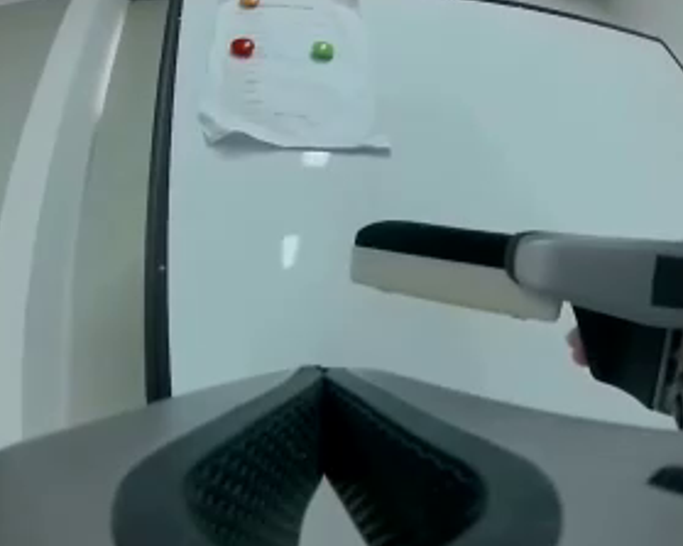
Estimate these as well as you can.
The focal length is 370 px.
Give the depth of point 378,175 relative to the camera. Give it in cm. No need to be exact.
38 cm
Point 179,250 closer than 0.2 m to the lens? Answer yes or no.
no
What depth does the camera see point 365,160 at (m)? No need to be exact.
0.38 m
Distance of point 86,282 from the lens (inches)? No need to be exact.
29 in
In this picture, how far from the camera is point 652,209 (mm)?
467 mm
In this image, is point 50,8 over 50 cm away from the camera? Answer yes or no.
yes
